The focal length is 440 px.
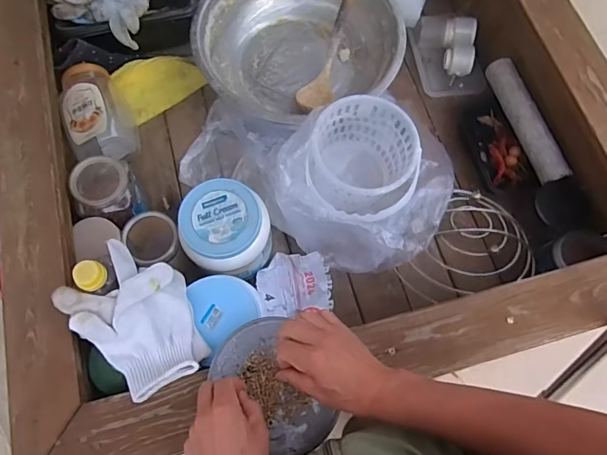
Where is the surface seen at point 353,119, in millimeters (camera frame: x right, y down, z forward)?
(86, -188, 767)

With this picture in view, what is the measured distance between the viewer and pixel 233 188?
64.5 cm

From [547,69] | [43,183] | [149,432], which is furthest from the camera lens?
[547,69]

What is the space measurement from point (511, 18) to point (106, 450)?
89.4 cm

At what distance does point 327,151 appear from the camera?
0.801 metres

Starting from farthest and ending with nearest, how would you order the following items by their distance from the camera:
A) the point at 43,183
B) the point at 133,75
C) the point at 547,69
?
1. the point at 133,75
2. the point at 547,69
3. the point at 43,183

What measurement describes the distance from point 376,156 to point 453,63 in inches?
9.88

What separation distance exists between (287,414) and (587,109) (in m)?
0.606

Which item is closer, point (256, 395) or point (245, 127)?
point (256, 395)

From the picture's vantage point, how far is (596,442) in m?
0.330

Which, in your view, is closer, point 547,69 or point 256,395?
point 256,395

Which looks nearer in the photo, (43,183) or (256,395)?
(256,395)

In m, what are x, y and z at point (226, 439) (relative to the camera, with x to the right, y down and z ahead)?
(-0.074, 0.201, 0.420)

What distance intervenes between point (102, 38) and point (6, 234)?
423 millimetres

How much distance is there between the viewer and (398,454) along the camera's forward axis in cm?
41.7

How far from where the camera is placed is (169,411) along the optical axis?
1.688 ft

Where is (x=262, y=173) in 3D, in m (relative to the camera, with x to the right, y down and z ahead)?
(-0.073, -0.095, 0.773)

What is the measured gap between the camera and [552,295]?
577 mm

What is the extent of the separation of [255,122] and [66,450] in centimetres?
54.3

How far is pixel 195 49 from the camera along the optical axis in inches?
30.66

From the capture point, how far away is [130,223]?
2.196 ft

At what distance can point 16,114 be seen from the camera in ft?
2.018

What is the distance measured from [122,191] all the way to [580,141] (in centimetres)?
70.7
